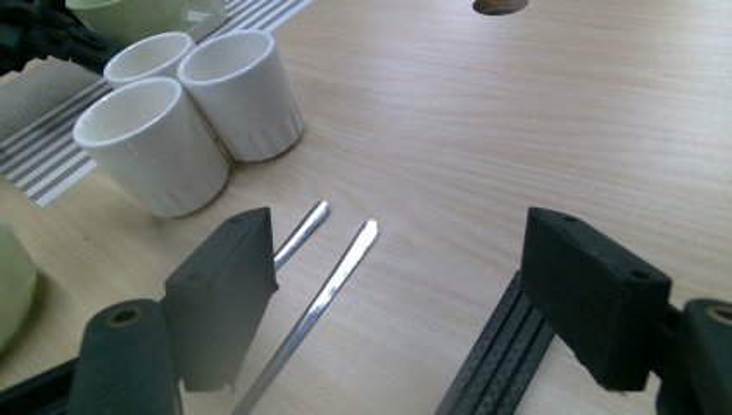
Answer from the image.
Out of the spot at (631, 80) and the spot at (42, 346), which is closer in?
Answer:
The spot at (42, 346)
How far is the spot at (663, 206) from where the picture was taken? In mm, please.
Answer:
183 mm
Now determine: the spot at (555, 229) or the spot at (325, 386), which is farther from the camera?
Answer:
The spot at (325, 386)
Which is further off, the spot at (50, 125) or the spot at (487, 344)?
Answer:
The spot at (50, 125)
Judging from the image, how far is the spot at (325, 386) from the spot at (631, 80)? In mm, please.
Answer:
263 mm
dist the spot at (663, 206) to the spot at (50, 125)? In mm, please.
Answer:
502 mm
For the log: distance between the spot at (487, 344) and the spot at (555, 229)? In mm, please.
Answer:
89 mm
